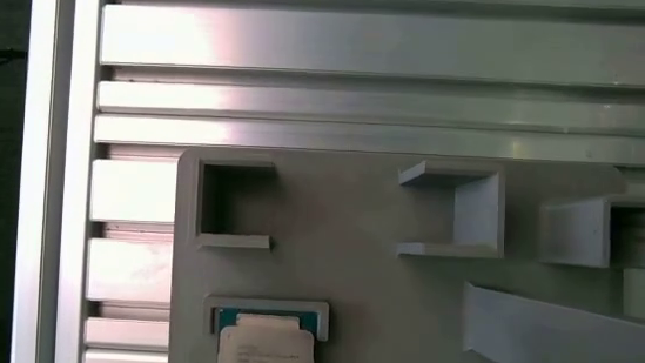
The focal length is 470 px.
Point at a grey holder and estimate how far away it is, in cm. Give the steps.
Position in the image: (596, 232)
Edge pixels: (592, 199), (592, 266)
Span in pixels = 266 - 199 = 67 px
Physical span ~ 2.7 cm
Depth = focal length * physical span / span in pixels = 470 * 2.7 / 67 = 18.9 cm
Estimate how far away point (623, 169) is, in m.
0.232
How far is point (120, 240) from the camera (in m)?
0.235
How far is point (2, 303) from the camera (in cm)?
108.2
